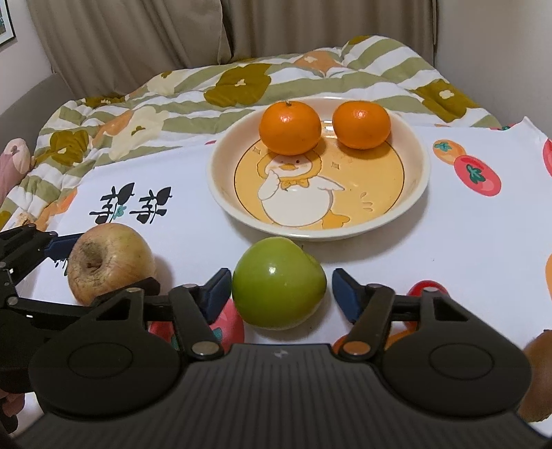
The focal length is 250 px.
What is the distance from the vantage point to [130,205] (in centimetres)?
25.8

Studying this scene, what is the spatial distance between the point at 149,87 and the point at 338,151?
4.071 ft

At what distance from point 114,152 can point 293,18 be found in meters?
0.97

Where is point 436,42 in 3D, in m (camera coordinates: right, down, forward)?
(0.801, -0.865, 0.911)

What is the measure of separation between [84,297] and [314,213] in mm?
182

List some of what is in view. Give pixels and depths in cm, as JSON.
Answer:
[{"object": "duck plate", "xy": [296, 198], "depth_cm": 21.7}]

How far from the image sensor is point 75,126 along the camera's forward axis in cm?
87.3

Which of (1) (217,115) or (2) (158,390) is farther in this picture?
(1) (217,115)

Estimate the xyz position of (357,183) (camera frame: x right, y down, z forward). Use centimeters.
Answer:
(6.8, -2.5, 21.7)

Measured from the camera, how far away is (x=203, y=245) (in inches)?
8.16

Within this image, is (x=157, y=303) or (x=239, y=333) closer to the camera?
(x=157, y=303)

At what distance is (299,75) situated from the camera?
715 millimetres

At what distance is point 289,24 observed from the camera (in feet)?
3.23

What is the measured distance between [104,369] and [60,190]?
0.99 metres

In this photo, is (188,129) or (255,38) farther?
(255,38)

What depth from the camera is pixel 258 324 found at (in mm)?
117

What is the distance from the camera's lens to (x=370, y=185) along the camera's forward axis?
21.3 cm

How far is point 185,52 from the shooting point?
1.00 meters
